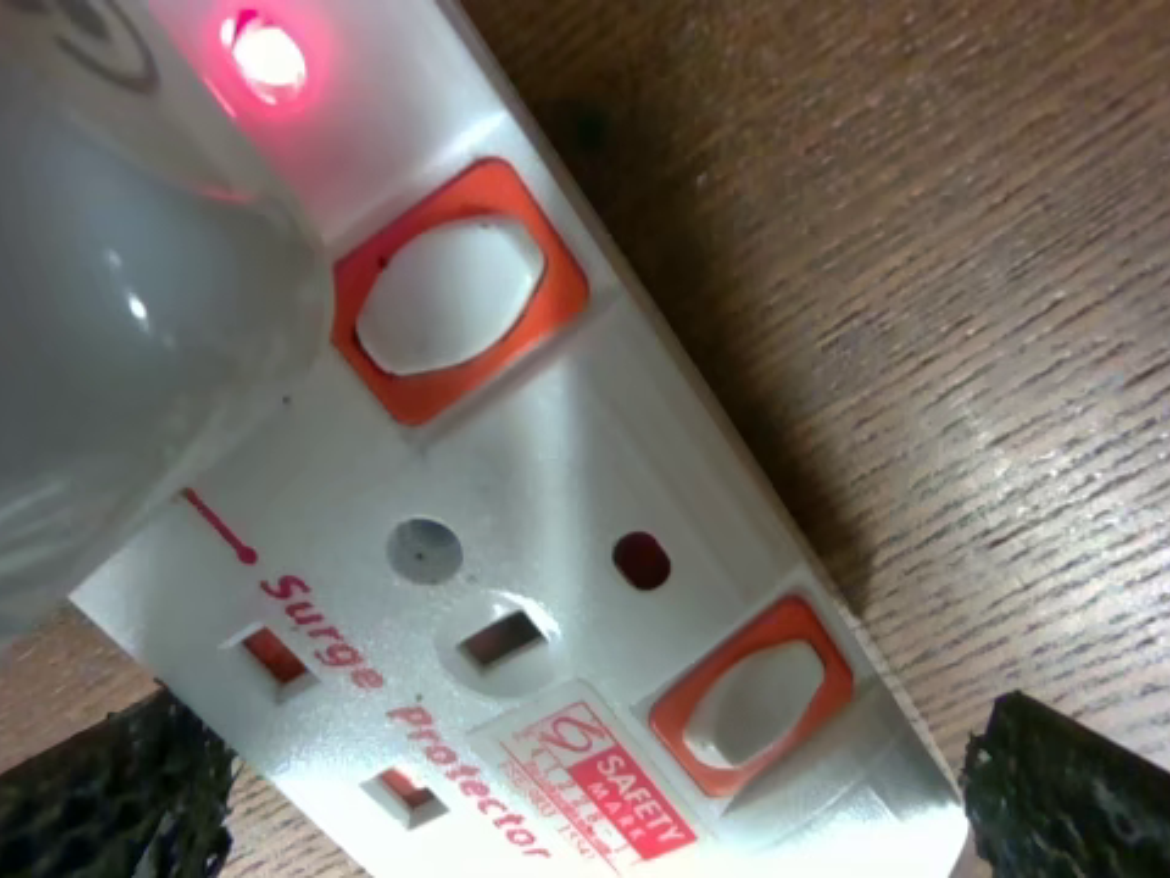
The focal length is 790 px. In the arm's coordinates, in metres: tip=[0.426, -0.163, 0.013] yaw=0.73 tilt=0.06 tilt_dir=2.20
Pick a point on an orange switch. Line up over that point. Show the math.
Orange switch: at (771, 686)
Where the gripper would land: (607, 727)
Gap right in the image ≈ 0.019 m
Gap up in the image ≈ 0.010 m
Image right, in the arm's axes = (cos(yaw), sin(yaw)) = (cos(0.73), sin(0.73)) = (0.745, 0.667)
Image up, in the arm's axes = (-sin(yaw), cos(yaw)) = (-0.667, 0.745)
Move = gap right × image right + gap up × image up = 0.019 × (0.745, 0.667) + 0.010 × (-0.667, 0.745) = (0.007, 0.020) m
Goal = tip + move = (0.426, -0.163) + (0.007, 0.020) = (0.433, -0.143) m
Length of the move = √(0.007² + 0.020²) = 0.021 m
Already lined up (within 0.02 m)? 0.021 ≥ 0.02, so no
